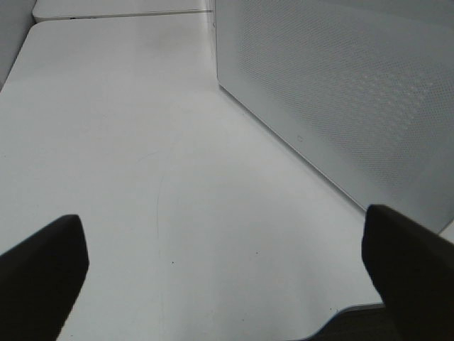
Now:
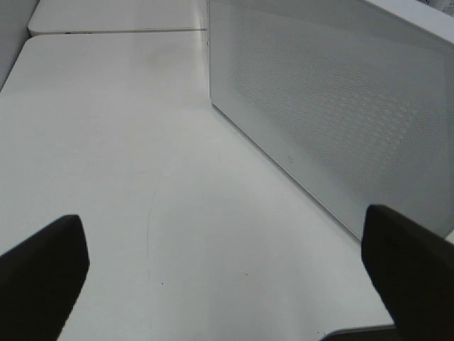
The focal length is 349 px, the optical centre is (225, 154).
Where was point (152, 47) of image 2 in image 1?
[157, 30]
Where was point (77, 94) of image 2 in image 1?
[84, 79]
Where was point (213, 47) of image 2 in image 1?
[219, 27]
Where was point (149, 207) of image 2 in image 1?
[159, 190]
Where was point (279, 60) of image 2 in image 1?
[288, 36]
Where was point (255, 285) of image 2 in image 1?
[266, 264]
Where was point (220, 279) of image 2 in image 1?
[232, 259]
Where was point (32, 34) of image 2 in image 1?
[37, 20]
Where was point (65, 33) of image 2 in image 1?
[70, 18]
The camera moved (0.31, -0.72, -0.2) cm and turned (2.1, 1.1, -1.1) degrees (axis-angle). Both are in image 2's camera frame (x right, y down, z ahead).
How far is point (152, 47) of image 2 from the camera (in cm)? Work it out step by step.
Match in image 1: (157, 30)
Lens distortion: small
Corrected for the turn = (157, 30) rotated by (-2.1, -1.1, 1.1) degrees = (153, 42)
Disparity in y = 42 − 47 = -5 px, too small to triangulate
Depth ≈ 68.0 cm
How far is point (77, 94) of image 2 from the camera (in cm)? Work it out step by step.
Match in image 1: (84, 79)
Lens distortion: small
Corrected for the turn = (84, 79) rotated by (-2.1, -1.1, 1.1) degrees = (79, 89)
Disparity in y = 89 − 94 = -5 px, too small to triangulate
Depth ≈ 58.6 cm
